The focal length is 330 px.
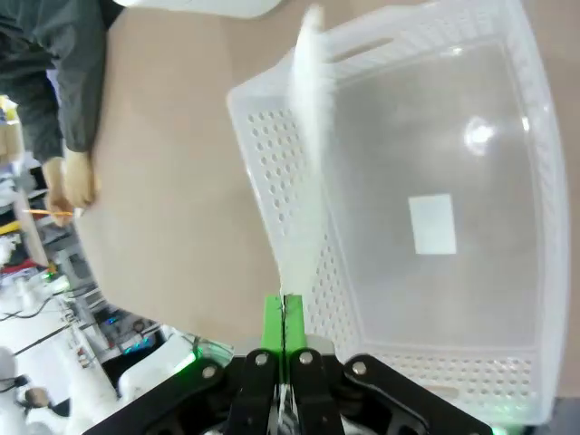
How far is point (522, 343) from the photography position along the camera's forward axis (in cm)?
22.3

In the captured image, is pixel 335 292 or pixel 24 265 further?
pixel 24 265

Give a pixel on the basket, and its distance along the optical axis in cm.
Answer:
[543,227], 19.1 cm

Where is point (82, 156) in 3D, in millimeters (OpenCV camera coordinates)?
(-452, -153, 604)

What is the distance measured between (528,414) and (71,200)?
2.834 ft

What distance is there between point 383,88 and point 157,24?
33.6 cm

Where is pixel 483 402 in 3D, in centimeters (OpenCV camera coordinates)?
(15.2, 13.8, 20.0)

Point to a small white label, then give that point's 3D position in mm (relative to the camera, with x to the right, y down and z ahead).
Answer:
(432, 224), at (116, -2, 250)

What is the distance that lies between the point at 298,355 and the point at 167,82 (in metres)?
0.408

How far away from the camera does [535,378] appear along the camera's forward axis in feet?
0.614

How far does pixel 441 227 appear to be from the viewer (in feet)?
0.805

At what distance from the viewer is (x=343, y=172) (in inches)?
11.15

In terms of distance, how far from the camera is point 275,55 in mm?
284

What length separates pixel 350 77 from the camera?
243 millimetres

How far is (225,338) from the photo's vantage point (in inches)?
20.31

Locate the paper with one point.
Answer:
(308, 136)

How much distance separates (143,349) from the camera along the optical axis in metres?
2.743

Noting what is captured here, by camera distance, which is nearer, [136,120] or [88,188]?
[136,120]

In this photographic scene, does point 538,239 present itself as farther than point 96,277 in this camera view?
No

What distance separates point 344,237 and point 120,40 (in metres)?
0.479
